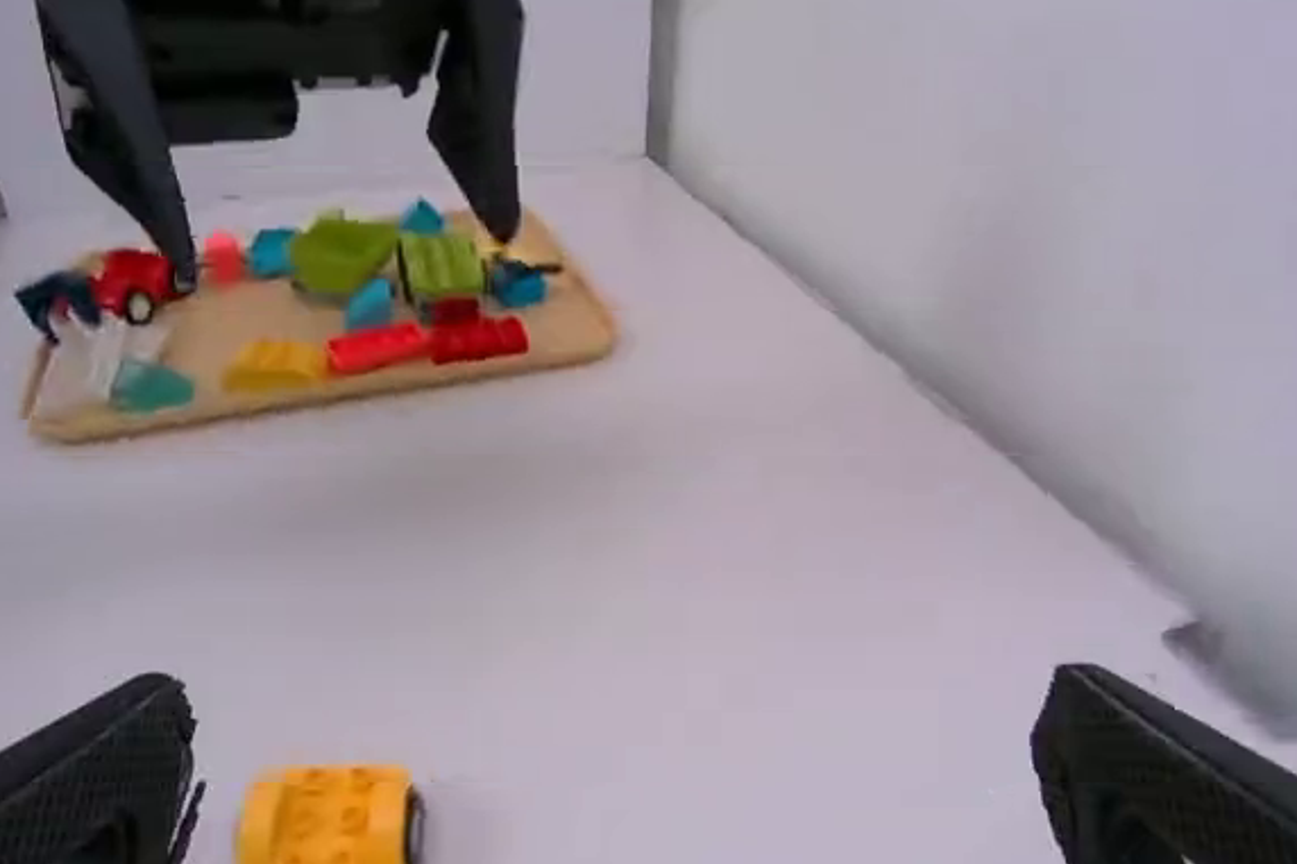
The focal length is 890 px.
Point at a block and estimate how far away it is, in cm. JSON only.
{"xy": [363, 350], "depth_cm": 59.0}
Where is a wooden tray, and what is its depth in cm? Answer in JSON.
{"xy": [216, 320], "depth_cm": 64.1}
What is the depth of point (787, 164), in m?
0.773
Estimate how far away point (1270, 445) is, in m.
0.416
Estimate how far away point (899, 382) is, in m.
0.613
